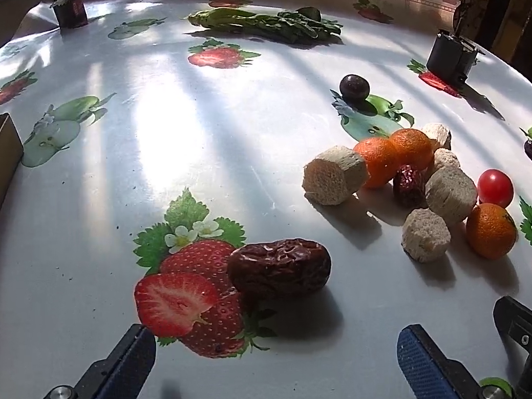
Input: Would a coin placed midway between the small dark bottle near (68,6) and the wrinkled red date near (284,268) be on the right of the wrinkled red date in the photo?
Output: no
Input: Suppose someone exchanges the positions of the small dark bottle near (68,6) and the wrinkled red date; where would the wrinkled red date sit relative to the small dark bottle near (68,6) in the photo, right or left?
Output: left
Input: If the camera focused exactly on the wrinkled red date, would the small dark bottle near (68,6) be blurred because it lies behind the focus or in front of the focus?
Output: behind the focus
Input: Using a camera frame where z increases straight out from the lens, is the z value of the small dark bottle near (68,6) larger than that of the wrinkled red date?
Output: yes
